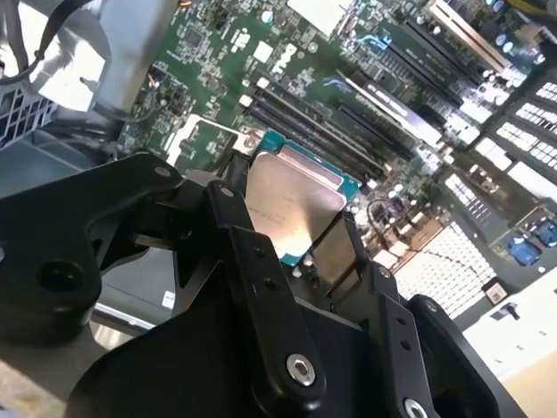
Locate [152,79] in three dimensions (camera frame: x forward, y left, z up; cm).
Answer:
(30.6, 11.0, 11.2)

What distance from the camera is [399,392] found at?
68mm

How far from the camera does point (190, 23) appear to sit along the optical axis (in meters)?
0.29

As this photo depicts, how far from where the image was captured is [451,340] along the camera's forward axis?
9.9 centimetres

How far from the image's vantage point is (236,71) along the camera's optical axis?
0.30 metres

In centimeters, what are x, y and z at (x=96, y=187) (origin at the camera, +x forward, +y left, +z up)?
(8.5, 4.4, 0.5)

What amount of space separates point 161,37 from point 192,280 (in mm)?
277

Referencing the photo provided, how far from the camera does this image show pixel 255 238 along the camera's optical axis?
0.09 meters

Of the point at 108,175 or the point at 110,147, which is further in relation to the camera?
the point at 110,147

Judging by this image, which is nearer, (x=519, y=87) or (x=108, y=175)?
(x=108, y=175)

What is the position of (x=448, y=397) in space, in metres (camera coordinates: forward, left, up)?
(0.092, -0.045, -0.049)

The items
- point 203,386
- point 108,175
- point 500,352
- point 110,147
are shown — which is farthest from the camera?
point 500,352

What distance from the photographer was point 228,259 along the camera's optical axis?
8.5 cm

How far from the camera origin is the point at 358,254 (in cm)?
12.9

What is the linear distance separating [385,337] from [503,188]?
10.19 inches

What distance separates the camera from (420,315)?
0.11 metres

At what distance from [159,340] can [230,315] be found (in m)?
0.02

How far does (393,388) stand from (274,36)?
0.28 meters

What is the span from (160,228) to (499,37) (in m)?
0.31

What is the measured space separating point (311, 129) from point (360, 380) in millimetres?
277

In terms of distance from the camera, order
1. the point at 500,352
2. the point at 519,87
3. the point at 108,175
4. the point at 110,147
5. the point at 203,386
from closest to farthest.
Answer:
the point at 203,386 < the point at 108,175 < the point at 519,87 < the point at 110,147 < the point at 500,352

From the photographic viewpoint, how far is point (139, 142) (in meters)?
0.34

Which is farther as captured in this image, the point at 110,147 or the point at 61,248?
the point at 110,147
